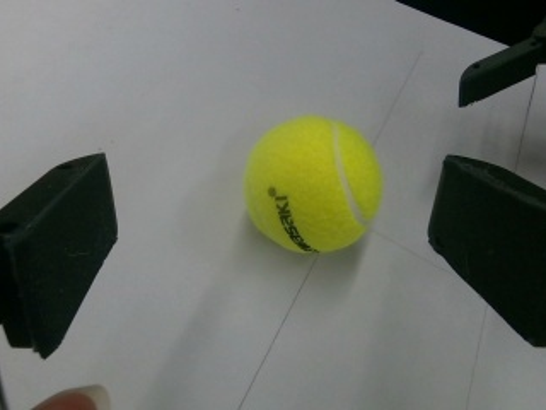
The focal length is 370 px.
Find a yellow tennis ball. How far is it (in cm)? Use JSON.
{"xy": [314, 183], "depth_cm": 15.2}
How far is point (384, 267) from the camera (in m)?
0.202
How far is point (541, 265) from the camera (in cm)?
6.6
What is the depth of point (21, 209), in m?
0.070
